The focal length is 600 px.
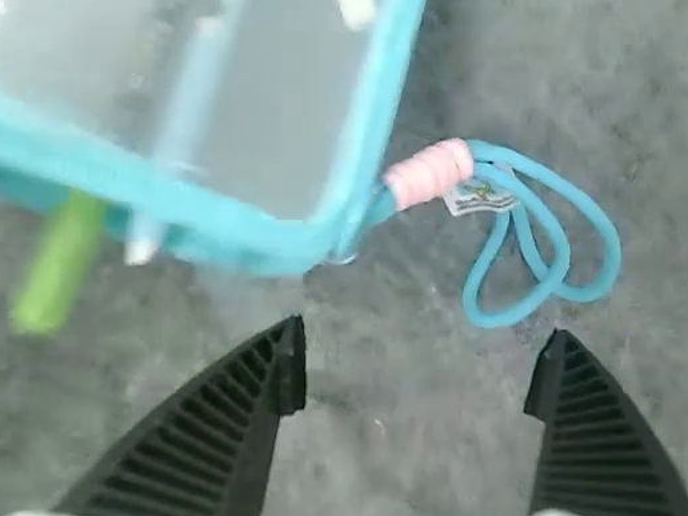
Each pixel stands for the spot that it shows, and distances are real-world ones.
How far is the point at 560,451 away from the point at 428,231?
5.98 inches

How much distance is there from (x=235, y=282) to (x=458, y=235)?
91 millimetres

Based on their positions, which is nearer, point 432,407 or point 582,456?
point 582,456

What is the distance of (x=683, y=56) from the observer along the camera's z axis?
0.24 metres

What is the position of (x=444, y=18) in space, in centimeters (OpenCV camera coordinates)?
(3.9, -9.4, 23.3)

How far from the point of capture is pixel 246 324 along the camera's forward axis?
0.24 metres

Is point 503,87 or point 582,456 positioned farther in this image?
point 503,87

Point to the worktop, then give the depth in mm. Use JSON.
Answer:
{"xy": [452, 486], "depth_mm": 252}

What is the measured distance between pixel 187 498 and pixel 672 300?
224 millimetres

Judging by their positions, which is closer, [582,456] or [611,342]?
[582,456]

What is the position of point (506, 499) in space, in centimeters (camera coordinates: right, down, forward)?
(6.8, 10.1, 25.3)

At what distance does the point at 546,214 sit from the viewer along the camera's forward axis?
0.23m

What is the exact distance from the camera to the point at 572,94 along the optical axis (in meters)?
0.24

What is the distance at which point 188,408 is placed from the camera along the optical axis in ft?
0.34

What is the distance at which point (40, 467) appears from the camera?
0.820 feet

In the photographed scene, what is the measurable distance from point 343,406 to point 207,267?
79 mm

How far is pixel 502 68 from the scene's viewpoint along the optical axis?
23.5cm

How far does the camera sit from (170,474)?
0.09 m
